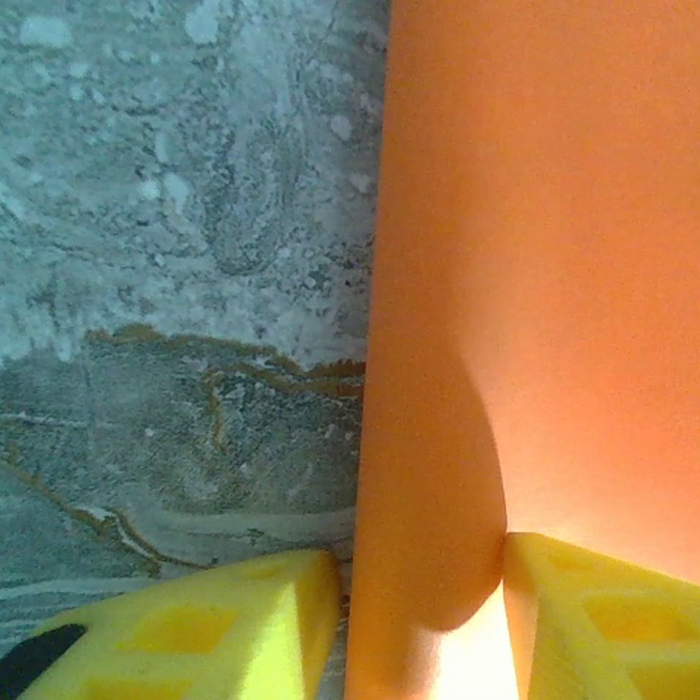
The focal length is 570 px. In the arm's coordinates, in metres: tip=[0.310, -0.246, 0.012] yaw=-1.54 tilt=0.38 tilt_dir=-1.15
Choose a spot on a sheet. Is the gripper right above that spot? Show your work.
Sheet: pixel (582, 263)
Going straight down, the gripper lands at: (407, 566)
Gap right in the picture ≈ 0.026 m
Gap up in the picture ≈ 0.049 m
Picture right, in the arm's axes = (cos(yaw), sin(yaw)) = (cos(-1.54), sin(-1.54)) = (0.031, -1.000)
Picture up, in the arm's axes = (-sin(yaw), cos(yaw)) = (1.000, 0.031)
Move = gap right × picture right + gap up × picture up = 0.026 × (0.031, -1.000) + 0.049 × (1.000, 0.031) = (0.050, -0.024) m
New position = tip + move = (0.310, -0.246) + (0.050, -0.024) = (0.360, -0.270) m
Distance to move = √(0.050² + (-0.024)²) = 0.055 m
Lined up (within 0.02 m)? 0.055 ≥ 0.02, so no
